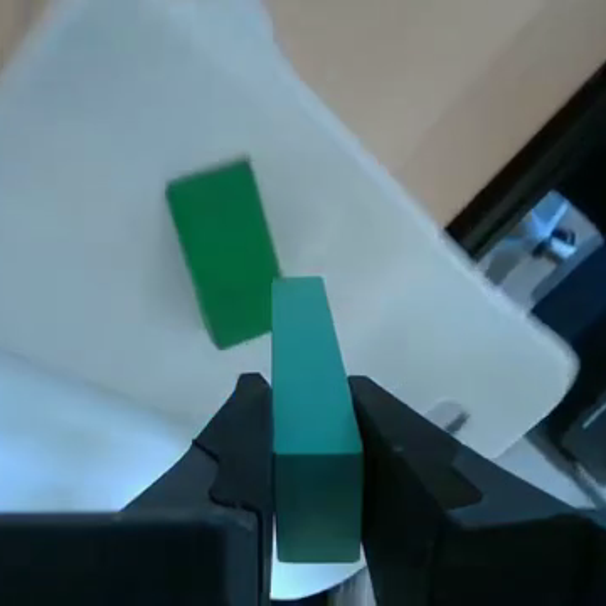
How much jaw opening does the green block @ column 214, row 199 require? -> 0.029 meters.
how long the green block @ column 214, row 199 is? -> 0.059 meters.
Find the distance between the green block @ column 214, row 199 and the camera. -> 0.180 meters.
